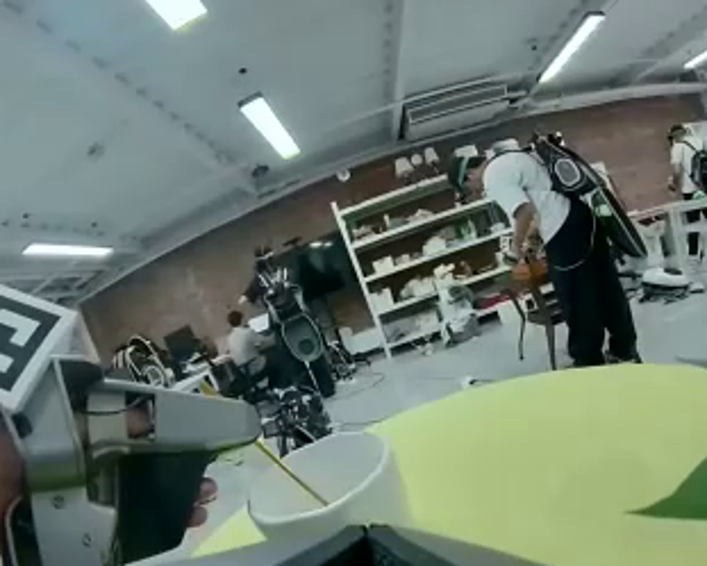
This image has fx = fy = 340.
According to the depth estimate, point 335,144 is 4.5 metres from the camera.
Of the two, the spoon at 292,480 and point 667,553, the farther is the spoon at 292,480.
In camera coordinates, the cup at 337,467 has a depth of 0.2 metres.
